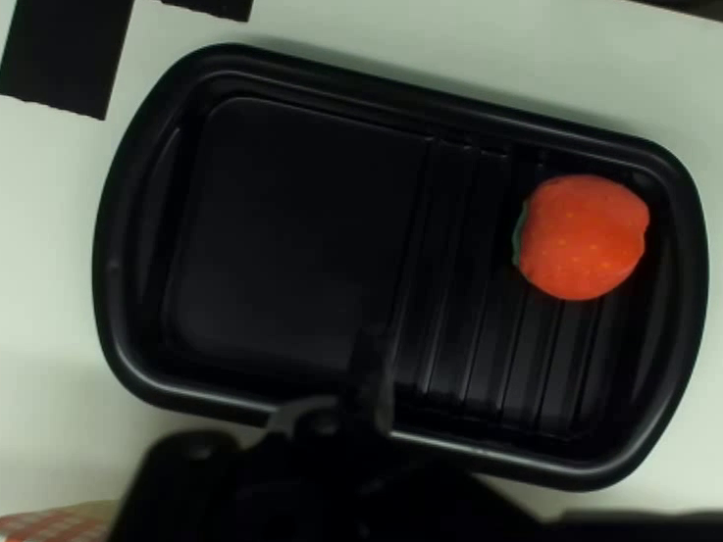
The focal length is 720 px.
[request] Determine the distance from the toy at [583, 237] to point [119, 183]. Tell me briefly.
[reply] The distance of the toy at [583, 237] from point [119, 183] is about 7.6 in.
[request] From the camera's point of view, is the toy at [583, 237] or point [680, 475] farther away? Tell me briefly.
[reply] Between point [680, 475] and the toy at [583, 237], the object deeper in the scene is point [680, 475].
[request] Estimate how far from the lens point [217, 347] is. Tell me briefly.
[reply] From the viewpoint of this photo, point [217, 347] is 13.3 in away.
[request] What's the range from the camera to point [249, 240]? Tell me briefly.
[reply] Relative to the camera, point [249, 240] sits at a depth of 13.2 in.
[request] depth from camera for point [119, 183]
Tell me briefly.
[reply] The estimated depth of point [119, 183] from the camera is 12.4 in.
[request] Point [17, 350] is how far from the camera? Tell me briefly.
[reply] Point [17, 350] lies at roughly 13.6 in from the camera.
